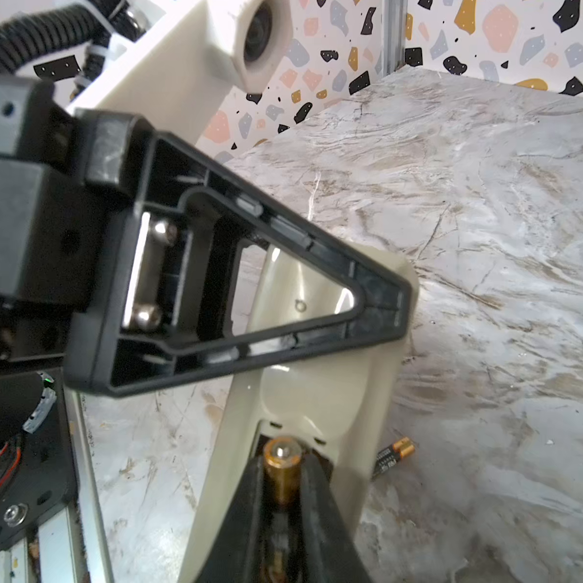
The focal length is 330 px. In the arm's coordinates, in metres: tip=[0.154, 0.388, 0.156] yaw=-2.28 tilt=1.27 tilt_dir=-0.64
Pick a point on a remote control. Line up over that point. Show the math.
Remote control: pixel (308, 403)
Going straight down, the gripper lands at: (278, 475)
Gap right in the image ≈ 0.012 m
Gap up in the image ≈ 0.014 m
Image right, in the arm's axes = (cos(yaw), sin(yaw)) = (cos(-2.28), sin(-2.28)) = (-0.651, -0.759)
Image up, in the arm's axes = (-sin(yaw), cos(yaw)) = (0.759, -0.651)
Move = gap right · image right + gap up · image up = 0.012 · (-0.651, -0.759) + 0.014 · (0.759, -0.651) = (0.003, -0.018) m
New position = tip + move = (0.154, 0.388) + (0.003, -0.018) = (0.157, 0.370) m
Length of the move = √(0.003² + (-0.018)²) = 0.018 m
Already lined up (within 0.02 m)? 0.018 < 0.02, so yes
